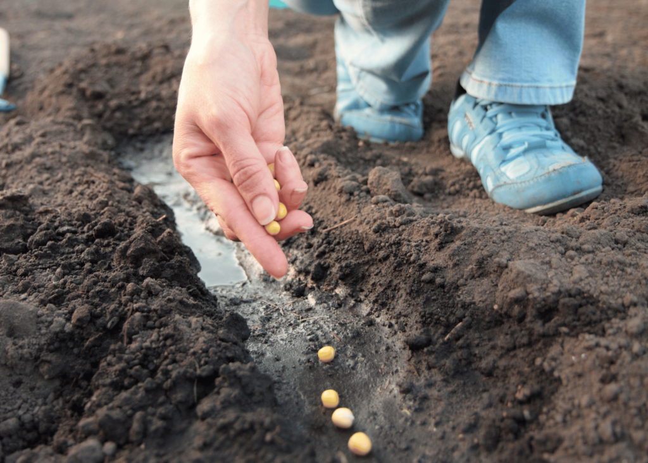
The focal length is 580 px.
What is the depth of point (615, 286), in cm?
51.7
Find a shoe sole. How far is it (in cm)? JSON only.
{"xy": [549, 205], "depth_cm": 65.2}
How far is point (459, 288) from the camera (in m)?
0.571
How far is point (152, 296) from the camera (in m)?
0.567
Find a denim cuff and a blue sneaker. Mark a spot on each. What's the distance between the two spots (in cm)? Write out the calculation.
Denim cuff: pixel (516, 91), depth: about 70.1 cm
Blue sneaker: pixel (520, 155), depth: about 68.7 cm
Offset in the image plane: about 7.9 cm
Depth offset = 70.1 - 68.7 = 1.4 cm
Distance = sqrt(offset in the image plane^2 + depth offset^2) = sqrt(7.9^2 + 1.4^2) = 8.0 cm
